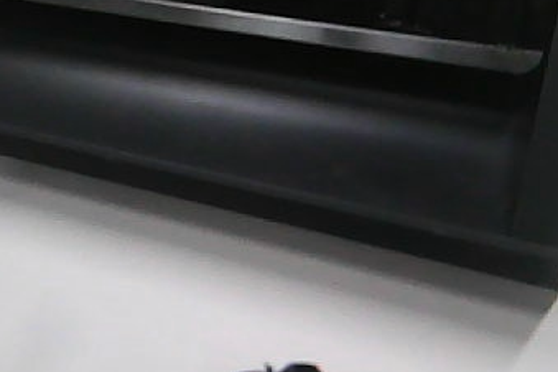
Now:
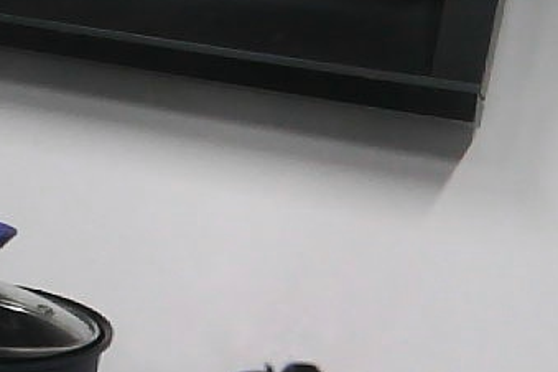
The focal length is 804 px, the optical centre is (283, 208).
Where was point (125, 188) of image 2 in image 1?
[176, 315]
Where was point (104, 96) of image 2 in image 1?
[156, 215]
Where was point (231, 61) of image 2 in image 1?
[286, 204]
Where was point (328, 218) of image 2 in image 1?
[393, 367]
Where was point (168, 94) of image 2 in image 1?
[222, 218]
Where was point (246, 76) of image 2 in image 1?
[302, 221]
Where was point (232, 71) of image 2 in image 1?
[288, 215]
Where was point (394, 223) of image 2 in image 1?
out of view
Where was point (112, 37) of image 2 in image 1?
[161, 169]
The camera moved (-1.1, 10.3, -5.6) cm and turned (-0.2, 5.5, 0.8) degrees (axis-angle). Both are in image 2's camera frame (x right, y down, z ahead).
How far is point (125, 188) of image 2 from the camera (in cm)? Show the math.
Match in image 1: (176, 315)
Lens distortion: small
Corrected for the turn = (176, 315) rotated by (0.2, -5.5, -0.8) degrees = (98, 316)
Parallax in y = 316 - 188 = 128 px
Pixels from centre = 316 - 208 = 108 px
Depth = (focal length × move down - pixels from centre × move ahead) / parallax = (804 × 10.3 - 108 × (-5.6)) / 128 = (8281.2 - (-604.8)) / 128 = 8886 / 128 = 69.4 cm
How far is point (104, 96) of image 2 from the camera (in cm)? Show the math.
Match in image 1: (156, 215)
Lens distortion: small
Corrected for the turn = (156, 215) rotated by (0.2, -5.5, -0.8) degrees = (76, 215)
Parallax in y = 215 - 96 = 119 px
Pixels from centre = 215 - 208 = 7 px
Depth = (focal length × move down - pixels from centre × move ahead) / parallax = (804 × 10.3 - 7 × (-5.6)) / 119 = (8281.2 - (-39.2)) / 119 = 8320.4 / 119 = 69.9 cm
